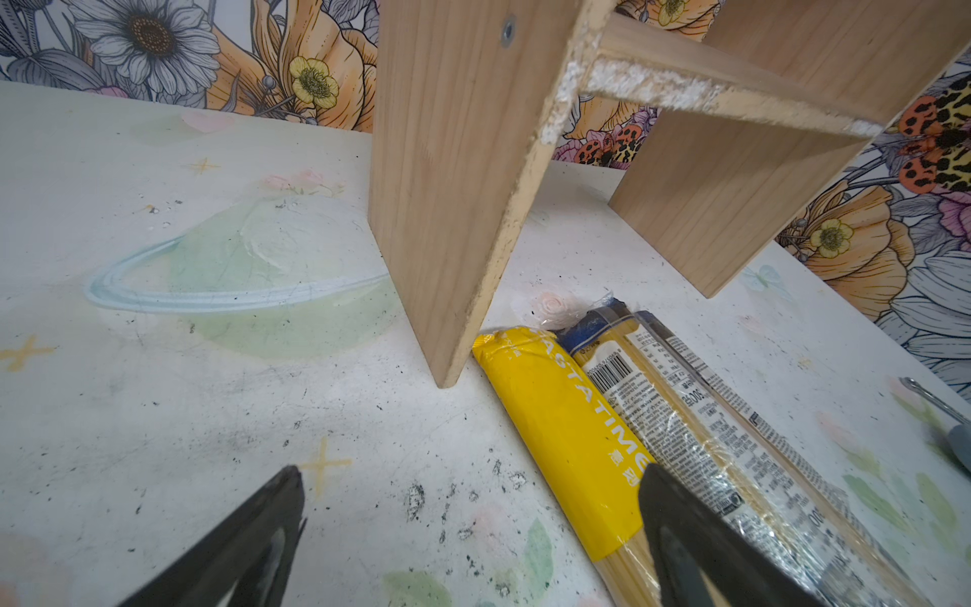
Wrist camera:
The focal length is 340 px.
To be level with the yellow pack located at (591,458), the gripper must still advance 0.09 m.
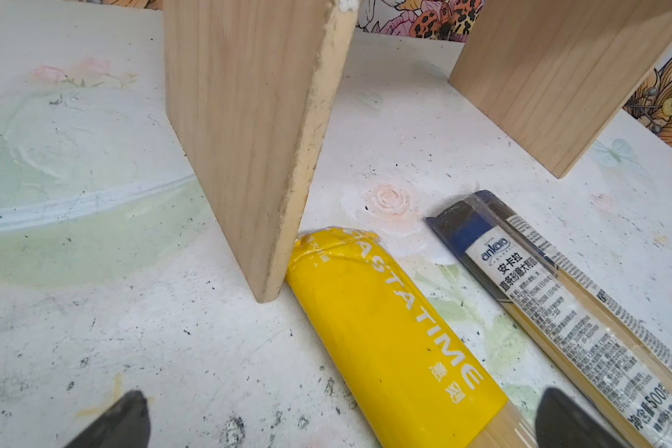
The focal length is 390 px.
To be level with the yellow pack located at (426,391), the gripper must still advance 0.09 m.
